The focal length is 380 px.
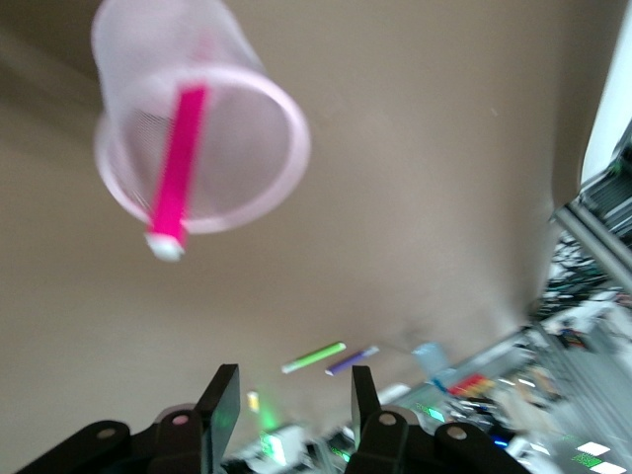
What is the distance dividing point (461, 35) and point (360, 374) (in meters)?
0.277

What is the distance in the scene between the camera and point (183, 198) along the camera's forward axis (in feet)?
0.613

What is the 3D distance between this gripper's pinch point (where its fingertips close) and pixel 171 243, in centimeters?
8.8

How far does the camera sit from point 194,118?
0.191 m

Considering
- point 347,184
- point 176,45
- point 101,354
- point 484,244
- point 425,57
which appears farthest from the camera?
point 484,244

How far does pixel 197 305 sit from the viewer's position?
45.5 centimetres

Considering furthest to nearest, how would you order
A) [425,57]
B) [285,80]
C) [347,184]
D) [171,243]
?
[347,184]
[425,57]
[285,80]
[171,243]

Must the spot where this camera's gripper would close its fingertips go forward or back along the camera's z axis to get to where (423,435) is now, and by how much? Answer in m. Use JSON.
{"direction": "back", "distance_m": 0.050}

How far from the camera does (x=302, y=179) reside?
354 mm

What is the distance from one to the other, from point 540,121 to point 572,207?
12.63 inches

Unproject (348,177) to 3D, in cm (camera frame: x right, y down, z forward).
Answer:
(2.9, -6.3, 37.9)

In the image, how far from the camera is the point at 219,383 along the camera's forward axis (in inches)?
5.56

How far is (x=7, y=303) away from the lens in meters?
0.326

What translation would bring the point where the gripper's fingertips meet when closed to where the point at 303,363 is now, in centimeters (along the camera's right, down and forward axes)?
(-2.1, 18.5, 60.8)

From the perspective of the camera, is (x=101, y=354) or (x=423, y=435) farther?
(x=101, y=354)

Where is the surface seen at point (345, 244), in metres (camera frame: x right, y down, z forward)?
(0.033, 0.004, 0.481)

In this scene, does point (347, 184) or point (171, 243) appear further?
point (347, 184)

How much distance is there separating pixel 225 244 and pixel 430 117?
0.233 meters

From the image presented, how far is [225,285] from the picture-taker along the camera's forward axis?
44.4 centimetres

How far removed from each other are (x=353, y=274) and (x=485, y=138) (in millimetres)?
251

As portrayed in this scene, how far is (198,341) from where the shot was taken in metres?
0.530

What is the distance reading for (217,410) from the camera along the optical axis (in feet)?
0.424

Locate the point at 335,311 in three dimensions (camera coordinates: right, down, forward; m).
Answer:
(0.027, 0.119, 0.649)

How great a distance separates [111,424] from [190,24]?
168 millimetres

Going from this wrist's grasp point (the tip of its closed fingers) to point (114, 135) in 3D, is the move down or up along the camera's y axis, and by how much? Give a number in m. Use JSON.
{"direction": "up", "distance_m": 0.104}

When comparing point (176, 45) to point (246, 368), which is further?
point (246, 368)

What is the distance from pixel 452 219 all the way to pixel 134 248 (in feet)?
1.372
